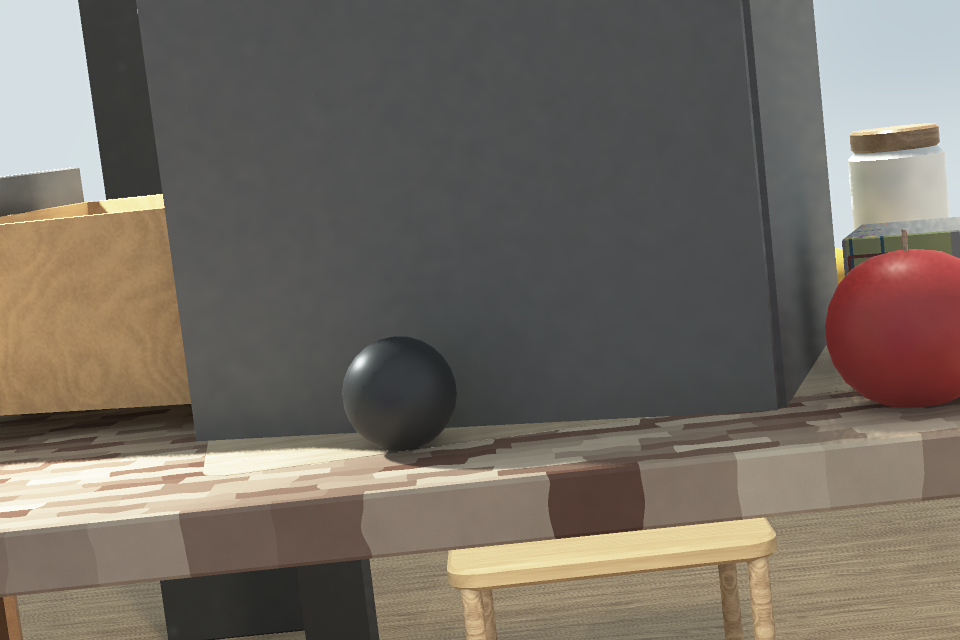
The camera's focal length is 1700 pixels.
### is pixel (585, 86) closer than 50 cm to the camera
No

### is pixel (46, 208) closer than 200 cm to the camera
Yes

### is the ball near (399, 393) closer than 200 cm to the camera
Yes

### is pixel (200, 103) closer than 190 cm to the camera
Yes

### is pixel (810, 562) closer than 200 cm to the camera
No

### is pixel (937, 547) closer than 820 cm to the camera
Yes

### How far off is pixel (204, 169) from whoever took this picture in centimetres?
Roughly 91.5 cm

